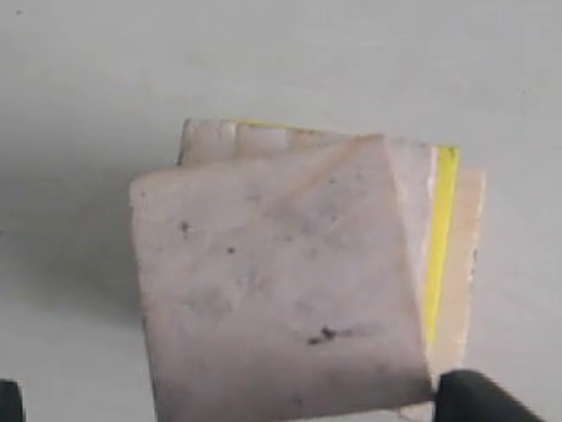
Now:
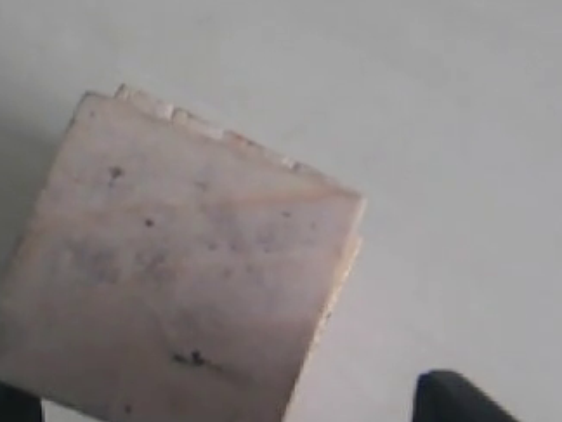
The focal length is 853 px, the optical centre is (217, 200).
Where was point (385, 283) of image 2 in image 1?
[526, 199]
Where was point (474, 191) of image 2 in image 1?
out of view
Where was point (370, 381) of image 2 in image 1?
[540, 295]
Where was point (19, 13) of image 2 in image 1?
[114, 69]
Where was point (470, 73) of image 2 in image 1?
out of view
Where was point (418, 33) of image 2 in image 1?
out of view
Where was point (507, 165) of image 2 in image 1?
out of view
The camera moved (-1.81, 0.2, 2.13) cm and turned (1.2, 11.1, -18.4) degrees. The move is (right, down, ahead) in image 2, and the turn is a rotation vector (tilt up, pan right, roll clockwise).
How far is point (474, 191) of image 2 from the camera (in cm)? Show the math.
Same point in image 1: out of view, so can't triangulate
Estimated depth ≈ 34.9 cm
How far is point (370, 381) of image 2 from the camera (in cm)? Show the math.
Same point in image 1: (540, 295)
Lens distortion: small
With the camera's turn undone = (540, 295) rotated by (-1.2, -11.1, 18.4) degrees = (319, 375)
Shift in x = 319 - 370 = -51 px
Pixels from centre = 319 - 217 = 102 px
Depth = (focal length × move right - pixels from centre × move ahead) / shift = (853 × (-1.81) - 102 × 2.13) / (-51) = (-1543.93 - 217.26) / (-51) = -1761.19 / (-51) = 34.5 cm
